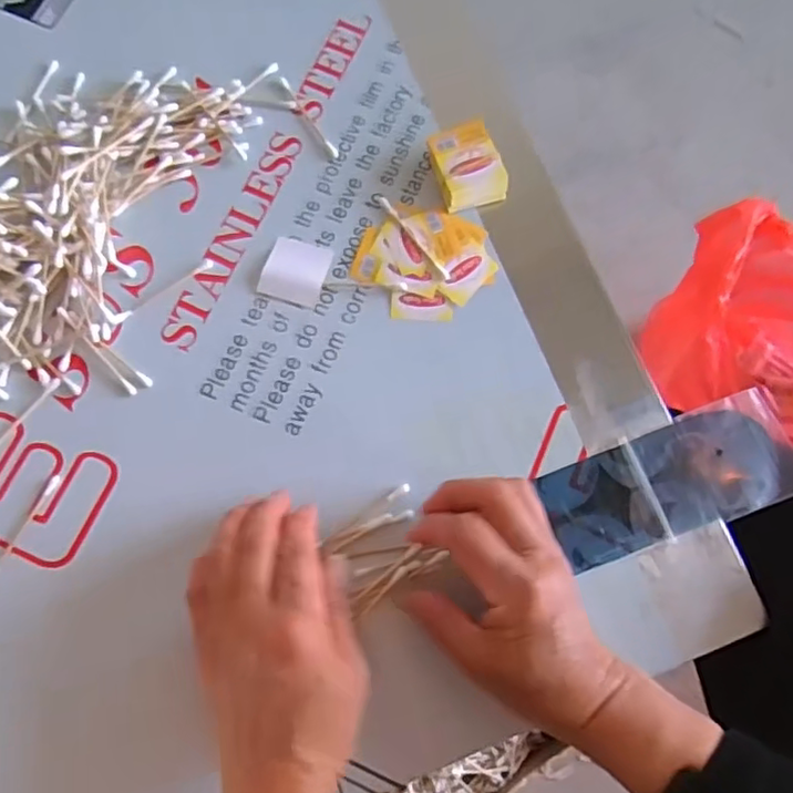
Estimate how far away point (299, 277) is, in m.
0.430
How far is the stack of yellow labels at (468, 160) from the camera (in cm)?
44.2
